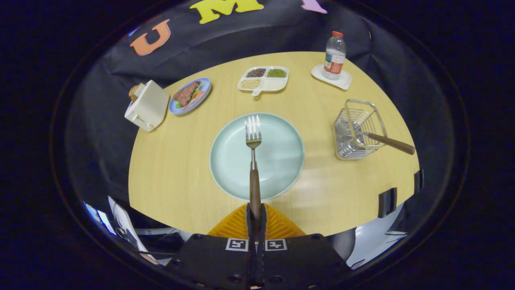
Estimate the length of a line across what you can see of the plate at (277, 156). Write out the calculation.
Real size: about 19.6 cm
Opposite edges: (209, 155), (304, 157)
Size in pixels = sqrt((304 - 209)^2 + (157 - 155)^2) = 95 px
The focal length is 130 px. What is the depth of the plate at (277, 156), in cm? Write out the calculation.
Depth = focal length * real size / size in pixels = 130 * 19.6 / 95 = 26.8 cm
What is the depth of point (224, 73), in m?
0.462
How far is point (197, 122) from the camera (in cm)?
35.3
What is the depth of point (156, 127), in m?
0.399
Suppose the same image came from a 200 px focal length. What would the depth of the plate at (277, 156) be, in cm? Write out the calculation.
Depth = focal length * real size / size in pixels = 200 * 19.6 / 95 = 41.3 cm
